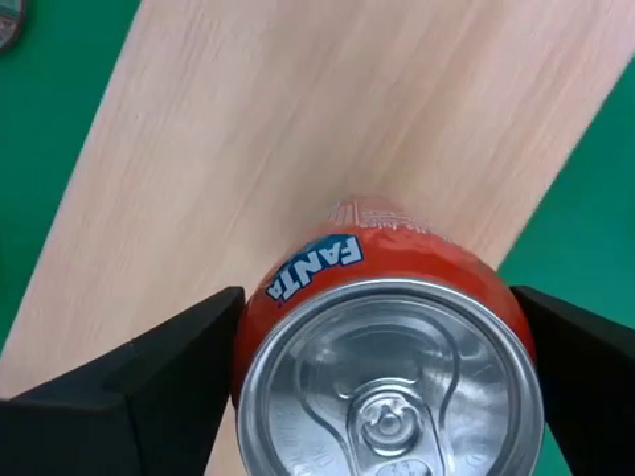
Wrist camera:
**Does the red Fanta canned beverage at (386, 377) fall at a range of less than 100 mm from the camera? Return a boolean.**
true

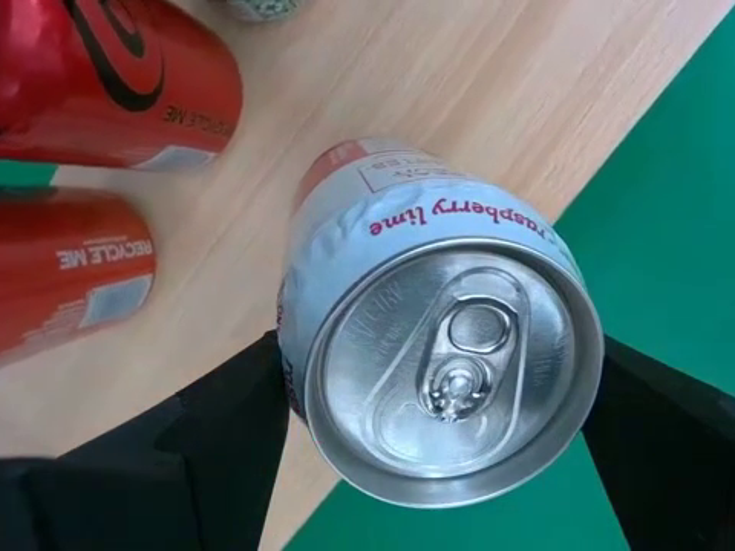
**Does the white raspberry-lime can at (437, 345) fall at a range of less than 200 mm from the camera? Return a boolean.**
true

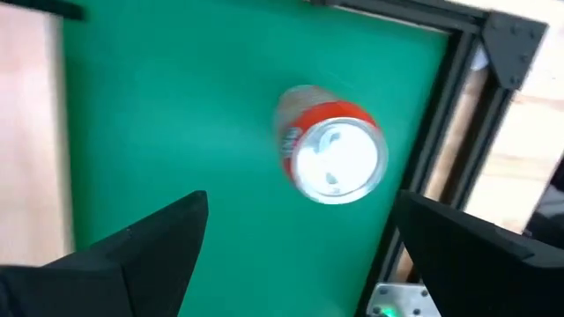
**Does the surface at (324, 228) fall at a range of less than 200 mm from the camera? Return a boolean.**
false

